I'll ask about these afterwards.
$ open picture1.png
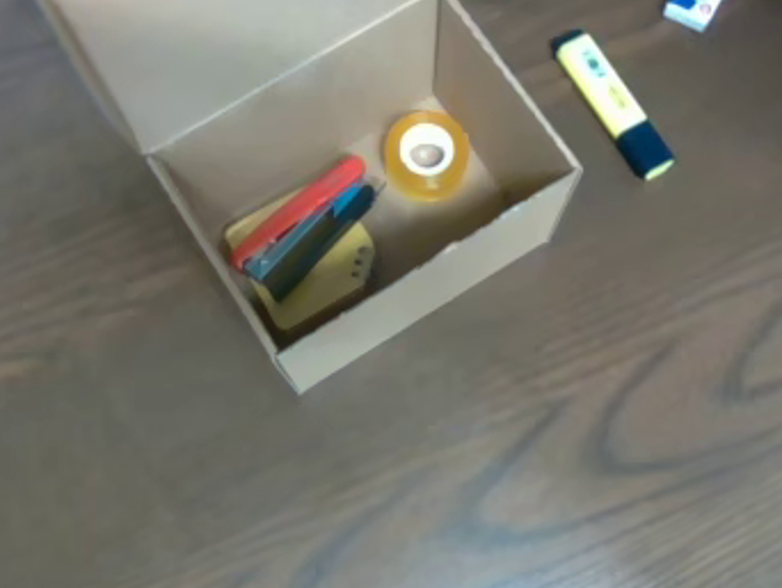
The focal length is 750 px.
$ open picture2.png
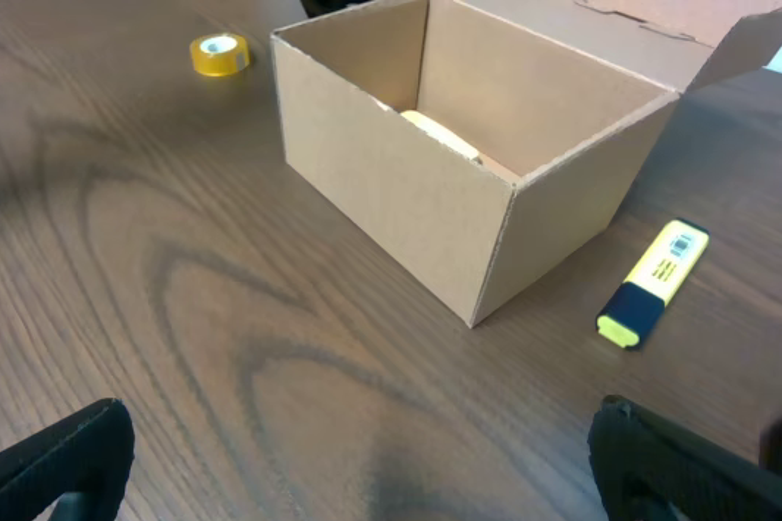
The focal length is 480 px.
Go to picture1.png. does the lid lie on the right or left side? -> left
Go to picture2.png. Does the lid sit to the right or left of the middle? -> right
